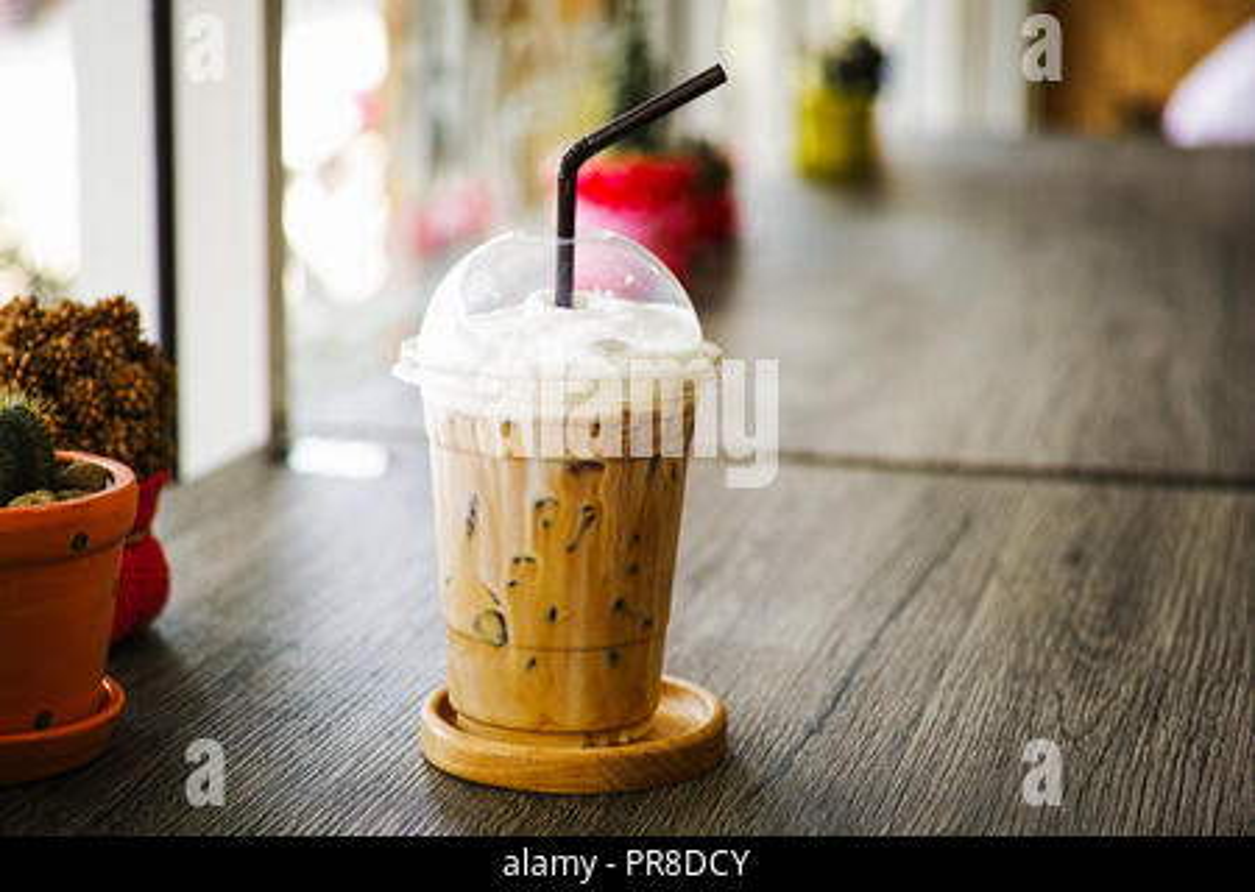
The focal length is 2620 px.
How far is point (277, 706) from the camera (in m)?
0.895
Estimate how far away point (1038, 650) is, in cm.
96.9
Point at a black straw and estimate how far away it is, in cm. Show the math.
Location: (598, 146)
Edge pixels: (556, 302), (715, 65)
Span in the image = √((715 - 556)² + (302 - 65)²) = 285 px
True span ≈ 8.6 cm
Distance = focal length × true span / span in the image = 2620 × 8.6 / 285 = 79.1 cm
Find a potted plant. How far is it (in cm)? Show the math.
Location: (840, 110)
Edge pixels: (829, 177), (854, 32)
Span in the image = √((854 - 829)² + (177 - 32)²) = 147 px
True span ≈ 13.1 cm
Distance = focal length × true span / span in the image = 2620 × 13.1 / 147 = 233.5 cm
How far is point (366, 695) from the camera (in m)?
0.908
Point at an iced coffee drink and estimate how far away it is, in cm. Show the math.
Location: (556, 480)
Edge pixels: (550, 241), (556, 742)
Span in the image = √((556 - 550)² + (742 - 241)²) = 501 px
True span ≈ 15.4 cm
Distance = focal length × true span / span in the image = 2620 × 15.4 / 501 = 80.5 cm
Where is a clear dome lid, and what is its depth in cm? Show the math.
Location: (550, 335)
Edge pixels: (422, 324), (695, 313)
Span in the image = √((695 - 422)² + (324 - 313)²) = 273 px
True span ≈ 8.3 cm
Distance = focal length × true span / span in the image = 2620 × 8.3 / 273 = 79.7 cm
